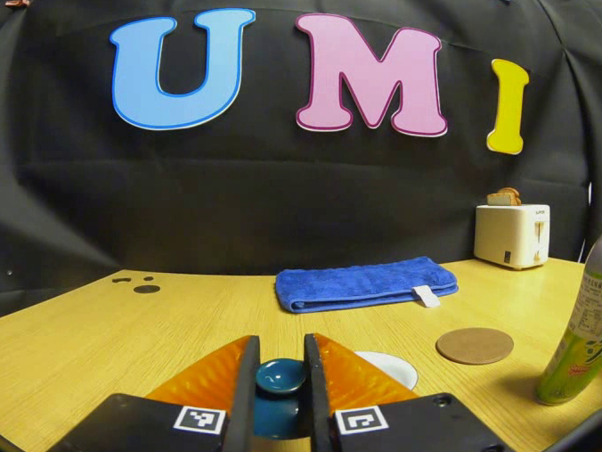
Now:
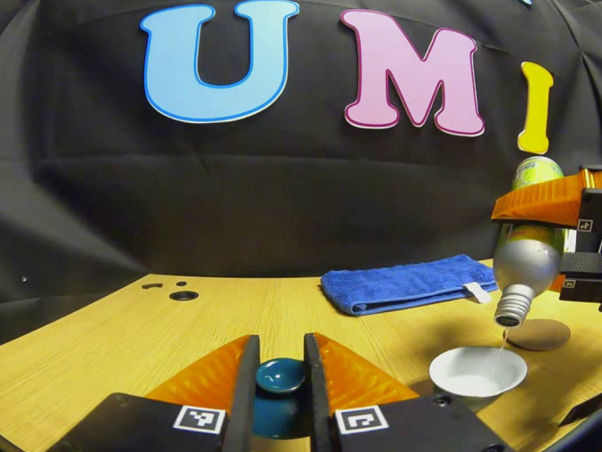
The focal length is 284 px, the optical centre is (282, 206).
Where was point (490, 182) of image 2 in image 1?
[454, 183]
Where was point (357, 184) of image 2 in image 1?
[311, 186]
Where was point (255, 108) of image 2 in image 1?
[209, 114]
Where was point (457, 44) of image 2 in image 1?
[419, 43]
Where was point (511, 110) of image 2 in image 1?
[479, 110]
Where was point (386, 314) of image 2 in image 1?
[325, 313]
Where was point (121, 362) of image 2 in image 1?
[76, 340]
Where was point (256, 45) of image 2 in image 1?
[212, 54]
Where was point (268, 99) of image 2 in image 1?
[222, 106]
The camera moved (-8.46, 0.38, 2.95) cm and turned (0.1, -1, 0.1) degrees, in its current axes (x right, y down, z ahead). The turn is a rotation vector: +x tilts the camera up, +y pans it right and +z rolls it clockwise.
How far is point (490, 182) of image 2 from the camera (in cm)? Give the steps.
Match in image 1: (454, 183)
Lens distortion: too large to triangulate
Estimated depth ≈ 60.1 cm
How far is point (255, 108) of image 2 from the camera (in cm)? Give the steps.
Match in image 1: (209, 114)
Lens distortion: too large to triangulate
Estimated depth ≈ 51.7 cm
